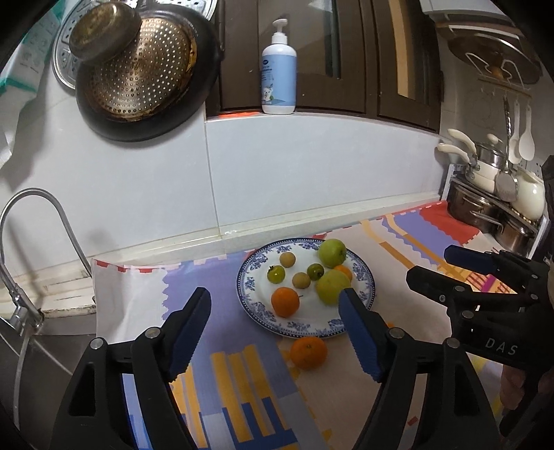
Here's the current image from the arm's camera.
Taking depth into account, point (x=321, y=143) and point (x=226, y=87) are 0.203 m apart.
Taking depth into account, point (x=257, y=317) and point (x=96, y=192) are 0.326 m apart.
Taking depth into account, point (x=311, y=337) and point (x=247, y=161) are 0.275 m apart.
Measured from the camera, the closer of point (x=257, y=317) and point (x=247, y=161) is point (x=257, y=317).
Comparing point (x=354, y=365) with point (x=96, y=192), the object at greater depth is point (x=96, y=192).
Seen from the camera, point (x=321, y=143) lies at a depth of 0.357 m.
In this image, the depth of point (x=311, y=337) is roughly 0.219 m.
